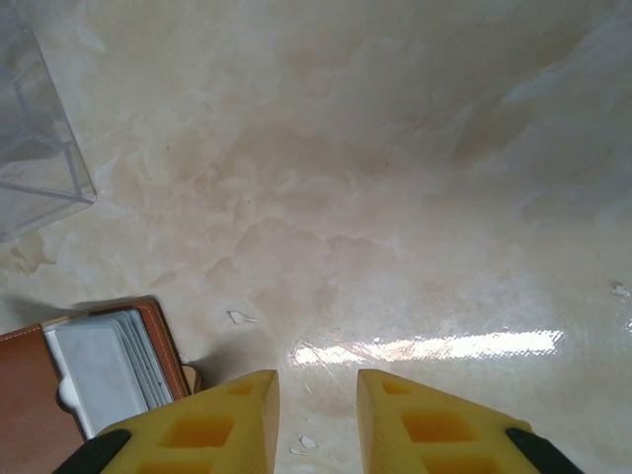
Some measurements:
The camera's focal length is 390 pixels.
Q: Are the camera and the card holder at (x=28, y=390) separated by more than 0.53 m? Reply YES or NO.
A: NO
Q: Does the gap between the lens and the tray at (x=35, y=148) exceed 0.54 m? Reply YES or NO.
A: NO
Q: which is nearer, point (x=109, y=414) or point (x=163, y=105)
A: point (x=163, y=105)
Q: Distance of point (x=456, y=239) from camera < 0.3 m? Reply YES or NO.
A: YES
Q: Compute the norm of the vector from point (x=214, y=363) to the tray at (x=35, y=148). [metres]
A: 0.161
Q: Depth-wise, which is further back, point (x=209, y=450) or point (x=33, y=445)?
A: point (x=33, y=445)
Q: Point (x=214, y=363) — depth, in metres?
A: 0.208
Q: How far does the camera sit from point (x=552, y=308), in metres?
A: 0.133
